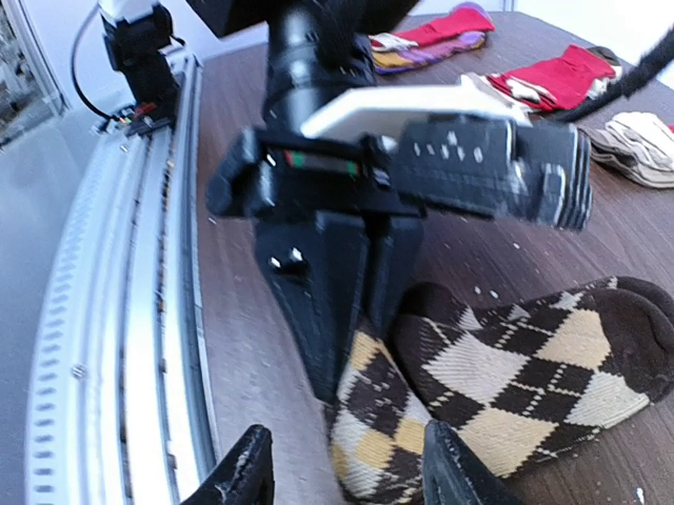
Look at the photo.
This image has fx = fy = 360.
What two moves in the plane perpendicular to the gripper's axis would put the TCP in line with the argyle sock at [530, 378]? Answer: It's 8.6 centimetres to the right and 2.5 centimetres down in the gripper's frame.
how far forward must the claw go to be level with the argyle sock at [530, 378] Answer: Still 4.5 centimetres.
